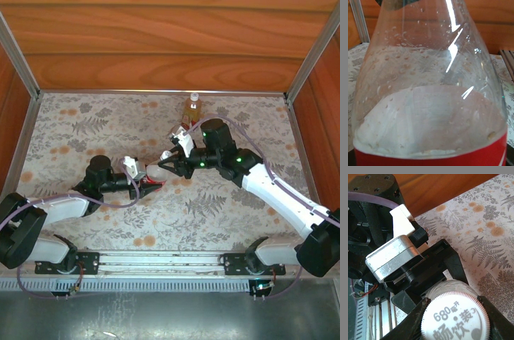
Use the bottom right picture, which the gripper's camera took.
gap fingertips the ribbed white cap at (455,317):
2.4 cm
